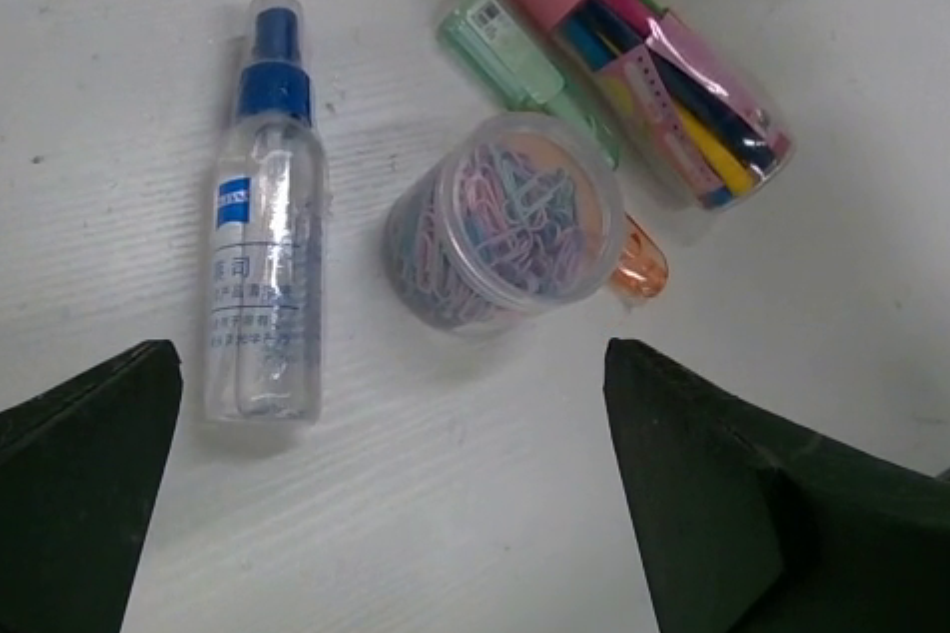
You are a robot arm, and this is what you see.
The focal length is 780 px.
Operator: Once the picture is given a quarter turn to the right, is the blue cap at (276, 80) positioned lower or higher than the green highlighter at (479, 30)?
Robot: Higher
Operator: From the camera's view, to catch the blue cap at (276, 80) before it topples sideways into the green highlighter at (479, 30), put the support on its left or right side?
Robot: Right
